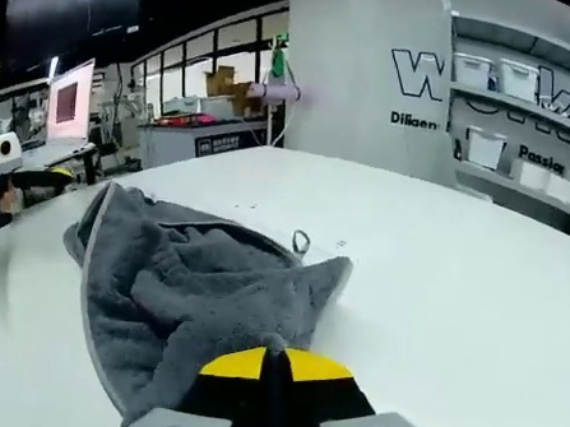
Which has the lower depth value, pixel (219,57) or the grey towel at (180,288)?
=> grey towel at (180,288)
